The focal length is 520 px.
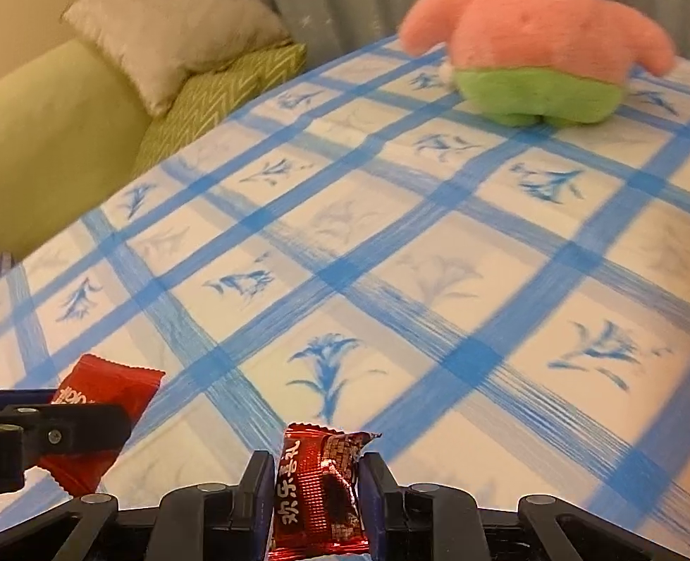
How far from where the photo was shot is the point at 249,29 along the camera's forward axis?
3.982 feet

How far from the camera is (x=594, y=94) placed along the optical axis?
40.2cm

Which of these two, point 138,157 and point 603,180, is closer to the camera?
point 603,180

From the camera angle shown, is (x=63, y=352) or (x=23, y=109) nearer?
(x=63, y=352)

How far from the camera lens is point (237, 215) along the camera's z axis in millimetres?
468

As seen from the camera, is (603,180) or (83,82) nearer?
(603,180)

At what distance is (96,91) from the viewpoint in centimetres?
117.7

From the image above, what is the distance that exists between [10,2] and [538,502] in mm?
1664

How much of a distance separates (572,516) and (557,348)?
0.715 feet

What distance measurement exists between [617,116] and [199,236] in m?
0.41

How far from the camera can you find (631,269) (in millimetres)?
307

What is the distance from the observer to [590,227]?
13.53 inches

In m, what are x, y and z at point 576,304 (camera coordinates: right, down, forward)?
(0.141, 0.012, 0.300)

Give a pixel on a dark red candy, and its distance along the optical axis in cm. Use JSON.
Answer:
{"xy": [318, 497], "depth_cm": 13.1}

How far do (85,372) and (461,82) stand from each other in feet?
1.31

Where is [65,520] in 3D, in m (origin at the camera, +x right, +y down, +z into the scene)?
(-0.048, 0.041, 0.075)

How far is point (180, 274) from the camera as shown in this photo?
1.391 feet

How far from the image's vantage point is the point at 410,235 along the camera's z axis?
0.39 m
